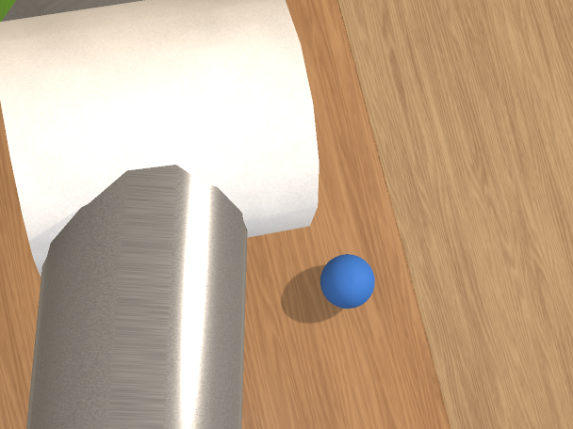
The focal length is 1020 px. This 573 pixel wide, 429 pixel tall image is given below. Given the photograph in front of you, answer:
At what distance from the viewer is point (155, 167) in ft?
1.08

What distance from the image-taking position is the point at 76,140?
32.2 cm

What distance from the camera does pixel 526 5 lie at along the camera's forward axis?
1758mm

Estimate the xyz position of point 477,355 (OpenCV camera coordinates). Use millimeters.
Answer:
(307, 227, 1656)

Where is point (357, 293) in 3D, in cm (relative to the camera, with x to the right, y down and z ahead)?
(5.5, 6.1, 78.6)

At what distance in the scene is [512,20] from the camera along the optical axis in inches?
68.89

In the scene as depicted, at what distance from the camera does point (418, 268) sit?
1661 mm

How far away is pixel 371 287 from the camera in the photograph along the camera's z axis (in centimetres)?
79.4

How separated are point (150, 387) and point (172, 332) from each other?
0.02 metres

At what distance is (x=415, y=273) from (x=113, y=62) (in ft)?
4.47

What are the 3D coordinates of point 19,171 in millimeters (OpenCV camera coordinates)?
(-85, -14, 320)

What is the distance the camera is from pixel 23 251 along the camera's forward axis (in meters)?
0.79

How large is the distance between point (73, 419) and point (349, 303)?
1.632ft

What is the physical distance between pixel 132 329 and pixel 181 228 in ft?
0.12

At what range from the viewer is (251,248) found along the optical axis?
0.82 meters

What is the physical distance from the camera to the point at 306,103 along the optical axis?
13.22 inches

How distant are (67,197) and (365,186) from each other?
0.53 m
